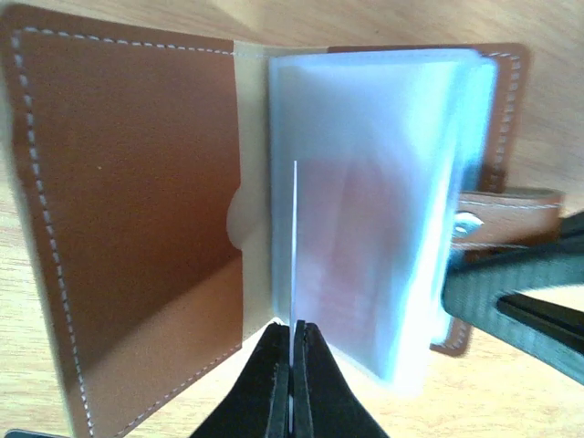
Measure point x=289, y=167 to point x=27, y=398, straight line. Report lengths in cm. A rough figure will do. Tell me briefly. About 14 cm apart.
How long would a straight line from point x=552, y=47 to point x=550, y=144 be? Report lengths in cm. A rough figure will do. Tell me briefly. Roughly 4 cm in a straight line.
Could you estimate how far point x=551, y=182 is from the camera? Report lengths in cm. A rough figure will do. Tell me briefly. Close to 17 cm.
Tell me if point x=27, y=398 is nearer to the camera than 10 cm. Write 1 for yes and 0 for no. 0
